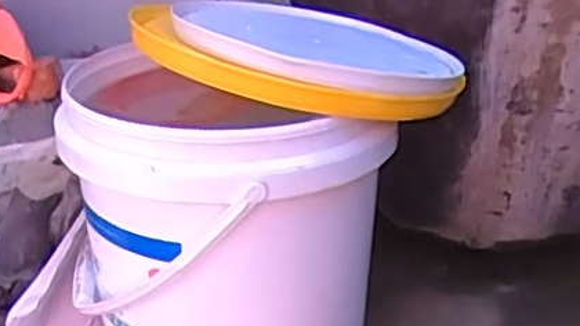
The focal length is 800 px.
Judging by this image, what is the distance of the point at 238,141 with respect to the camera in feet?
1.94

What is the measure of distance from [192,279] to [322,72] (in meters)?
0.22

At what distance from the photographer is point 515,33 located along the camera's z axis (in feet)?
2.62

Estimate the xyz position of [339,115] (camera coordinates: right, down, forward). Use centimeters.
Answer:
(3.8, -3.7, 61.6)

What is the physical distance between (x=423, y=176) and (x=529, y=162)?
132 millimetres

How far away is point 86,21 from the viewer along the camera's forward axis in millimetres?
1406

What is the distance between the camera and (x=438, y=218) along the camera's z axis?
1.05 metres

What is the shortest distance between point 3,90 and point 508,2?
730mm

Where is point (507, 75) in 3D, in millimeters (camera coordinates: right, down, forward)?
(229, -92, 832)

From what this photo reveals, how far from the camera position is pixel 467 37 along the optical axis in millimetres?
832

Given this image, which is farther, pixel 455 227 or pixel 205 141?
pixel 455 227

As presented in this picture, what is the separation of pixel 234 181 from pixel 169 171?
0.05 meters

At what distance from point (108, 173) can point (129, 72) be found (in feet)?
0.63

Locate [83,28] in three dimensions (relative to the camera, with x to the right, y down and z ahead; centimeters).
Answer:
(-36.0, -23.5, 141.2)

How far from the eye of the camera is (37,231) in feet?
2.58

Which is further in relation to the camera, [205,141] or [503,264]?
[503,264]

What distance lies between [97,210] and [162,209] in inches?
3.31

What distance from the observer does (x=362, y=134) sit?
0.64 meters

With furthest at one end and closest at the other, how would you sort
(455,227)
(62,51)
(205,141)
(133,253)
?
1. (62,51)
2. (455,227)
3. (133,253)
4. (205,141)

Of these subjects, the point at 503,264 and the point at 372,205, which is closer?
the point at 372,205

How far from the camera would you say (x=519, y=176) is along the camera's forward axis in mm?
933

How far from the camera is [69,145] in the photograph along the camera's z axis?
2.129ft

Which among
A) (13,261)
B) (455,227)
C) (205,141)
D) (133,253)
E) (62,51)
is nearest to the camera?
(205,141)
